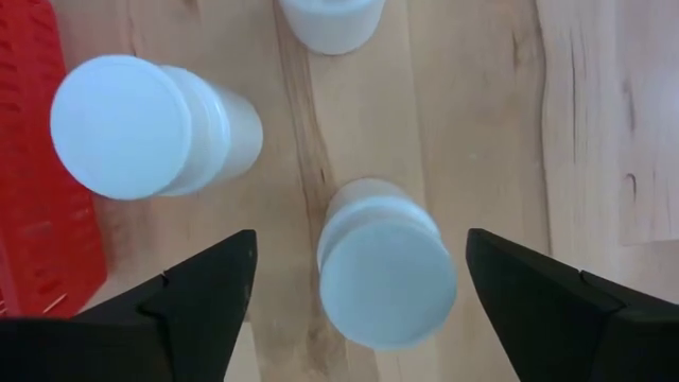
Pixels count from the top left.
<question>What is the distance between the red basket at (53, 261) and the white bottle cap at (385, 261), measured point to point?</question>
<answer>4.9 in</answer>
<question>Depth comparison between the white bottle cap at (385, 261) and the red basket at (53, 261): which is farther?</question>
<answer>the red basket</answer>
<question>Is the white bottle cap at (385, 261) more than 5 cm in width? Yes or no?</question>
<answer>no</answer>
